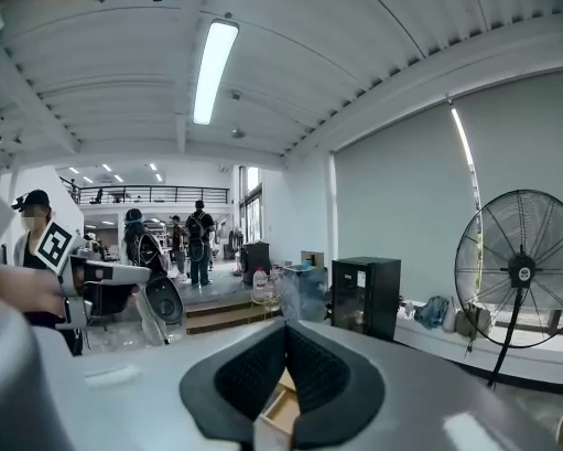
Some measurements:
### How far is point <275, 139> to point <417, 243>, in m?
Approx. 2.59 m.

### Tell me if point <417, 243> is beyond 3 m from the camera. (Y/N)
N.

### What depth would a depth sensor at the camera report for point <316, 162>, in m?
Approx. 2.60 m.

